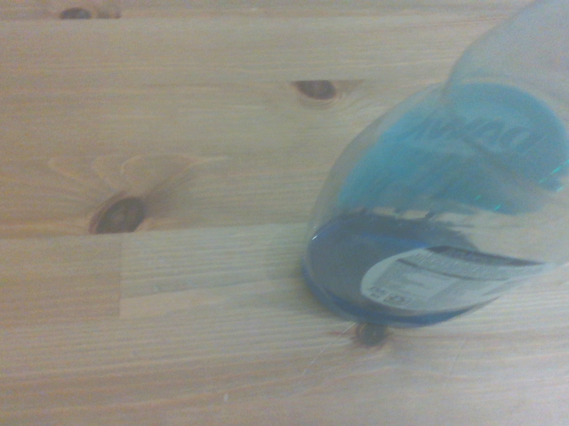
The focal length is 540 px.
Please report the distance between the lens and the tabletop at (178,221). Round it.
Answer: 31 centimeters
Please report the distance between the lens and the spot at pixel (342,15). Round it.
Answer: 36 centimeters
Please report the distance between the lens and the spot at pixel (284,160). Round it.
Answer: 32 centimeters
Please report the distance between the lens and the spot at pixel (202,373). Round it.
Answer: 28 centimeters
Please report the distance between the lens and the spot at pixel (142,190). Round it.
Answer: 31 centimeters
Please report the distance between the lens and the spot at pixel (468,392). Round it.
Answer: 29 centimeters
